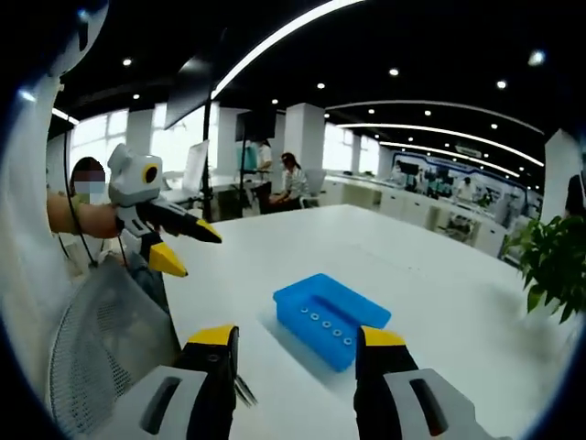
What distance separates the point at (430, 127) from the point at (320, 154)?
1. 296 centimeters
2. 899 centimeters
3. 516 centimeters
1

I'd like the distance from the camera to the point at (298, 316).
1. 63 centimeters
2. 26 centimeters
3. 41 centimeters
2

How far back from the lens is the point at (430, 127)?
1. 161 centimeters
2. 331 centimeters
2

What's the z-distance of the point at (210, 307) from the camera?
1. 33 centimeters
2. 17 centimeters
1

The point at (215, 146) to the point at (276, 251), how far?
1. 290 centimeters
2. 409 centimeters
3. 206 centimeters
2

Camera distance of the point at (265, 316)?
1. 17 centimeters
2. 32 centimeters
3. 62 centimeters
2

Say how far the point at (265, 316) is from the point at (210, 307).
1. 16 centimeters
2. 23 centimeters
3. 11 centimeters
3

